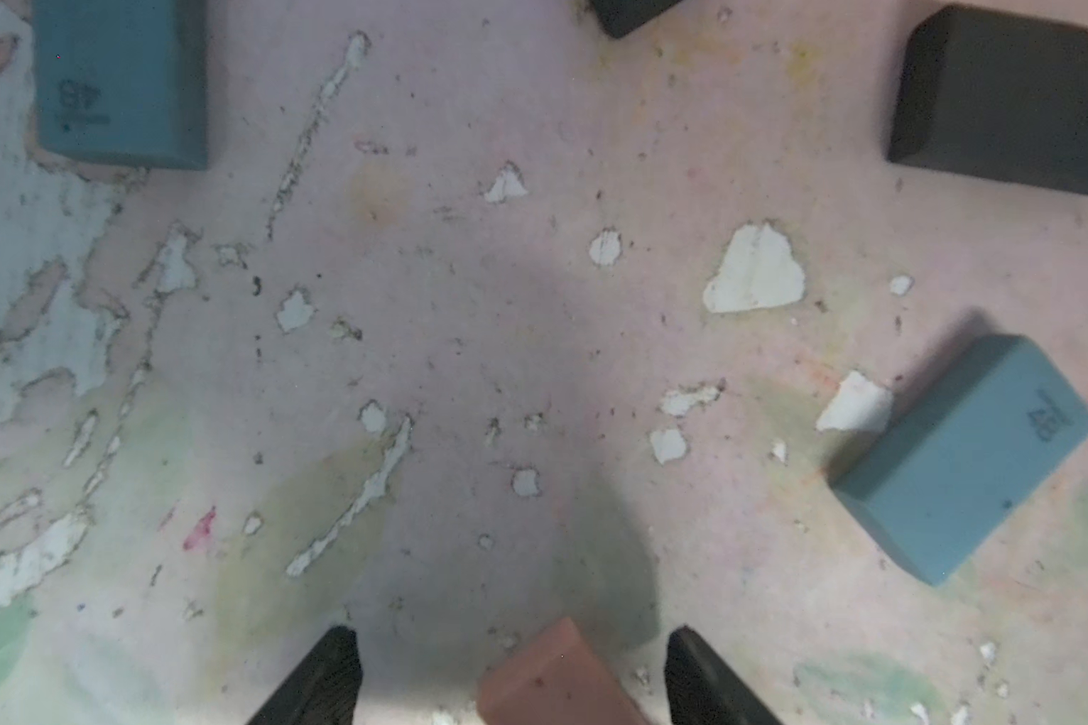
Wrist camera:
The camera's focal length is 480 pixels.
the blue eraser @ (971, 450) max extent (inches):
2
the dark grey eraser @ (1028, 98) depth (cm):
9
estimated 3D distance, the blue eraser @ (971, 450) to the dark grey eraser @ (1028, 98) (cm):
6
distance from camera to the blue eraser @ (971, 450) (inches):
4
